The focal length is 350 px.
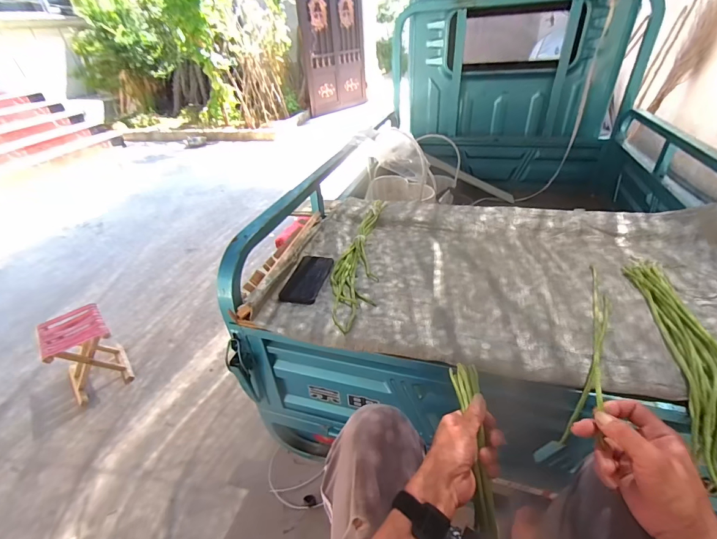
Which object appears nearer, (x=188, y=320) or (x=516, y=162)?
(x=516, y=162)

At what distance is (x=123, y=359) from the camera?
179.0 centimetres

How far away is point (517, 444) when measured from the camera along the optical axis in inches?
31.00

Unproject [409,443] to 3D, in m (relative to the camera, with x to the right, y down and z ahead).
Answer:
(0.070, 0.238, 0.476)

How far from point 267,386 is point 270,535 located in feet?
2.20

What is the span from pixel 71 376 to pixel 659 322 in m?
2.12

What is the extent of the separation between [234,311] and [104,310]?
6.363ft

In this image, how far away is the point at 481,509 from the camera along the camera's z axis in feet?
1.48

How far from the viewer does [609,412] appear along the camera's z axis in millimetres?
419

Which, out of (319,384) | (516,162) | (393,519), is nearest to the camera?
(393,519)

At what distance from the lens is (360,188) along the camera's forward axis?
142.0 cm

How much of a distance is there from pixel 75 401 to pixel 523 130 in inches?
96.85

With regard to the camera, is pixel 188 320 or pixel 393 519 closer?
pixel 393 519

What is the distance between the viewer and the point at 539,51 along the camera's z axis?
2.18m

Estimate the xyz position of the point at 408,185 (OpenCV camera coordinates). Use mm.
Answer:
(215, -356, 1481)

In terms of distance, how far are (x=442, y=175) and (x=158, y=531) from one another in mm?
1858

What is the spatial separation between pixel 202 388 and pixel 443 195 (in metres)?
1.47

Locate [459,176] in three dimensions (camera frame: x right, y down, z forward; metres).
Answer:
(0.519, -0.475, 1.782)

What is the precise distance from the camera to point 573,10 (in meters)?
1.44

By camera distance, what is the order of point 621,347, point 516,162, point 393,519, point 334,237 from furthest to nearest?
point 516,162
point 334,237
point 621,347
point 393,519

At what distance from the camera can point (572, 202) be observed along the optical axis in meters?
1.78

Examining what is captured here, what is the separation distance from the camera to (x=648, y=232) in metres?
0.89

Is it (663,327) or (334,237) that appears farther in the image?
(334,237)
